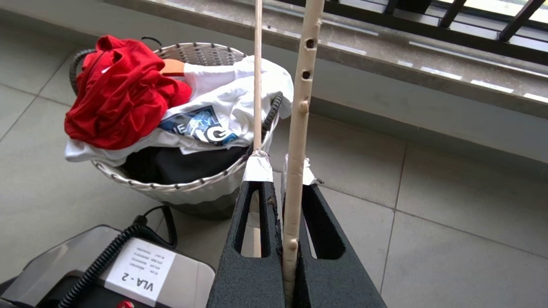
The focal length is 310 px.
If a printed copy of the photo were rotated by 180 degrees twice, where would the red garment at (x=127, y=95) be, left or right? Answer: Left.
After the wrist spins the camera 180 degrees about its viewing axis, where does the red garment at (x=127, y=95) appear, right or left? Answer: Right.
